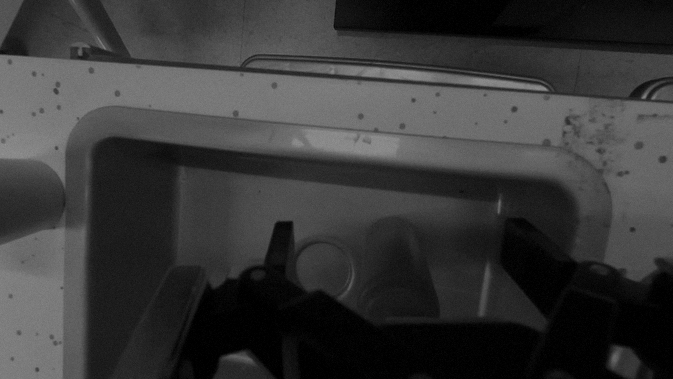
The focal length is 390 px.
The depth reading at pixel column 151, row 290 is 23.9 centimetres.
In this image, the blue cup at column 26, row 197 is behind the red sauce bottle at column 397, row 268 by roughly 3.3 centimetres.
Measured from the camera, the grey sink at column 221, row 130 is 16.9 centimetres away.
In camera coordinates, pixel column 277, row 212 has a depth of 22.6 centimetres.
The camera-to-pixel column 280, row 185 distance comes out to 22.5 centimetres.
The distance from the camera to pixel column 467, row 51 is 67.0 centimetres.
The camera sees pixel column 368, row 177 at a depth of 21.4 centimetres.
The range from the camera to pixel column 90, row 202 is 19.3 centimetres.
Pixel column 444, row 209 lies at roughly 20.9 centimetres from the camera.
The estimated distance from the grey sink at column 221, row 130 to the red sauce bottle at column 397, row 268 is 9.5 centimetres.
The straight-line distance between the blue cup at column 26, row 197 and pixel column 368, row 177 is 16.4 centimetres.
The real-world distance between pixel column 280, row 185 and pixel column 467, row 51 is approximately 56.8 centimetres.
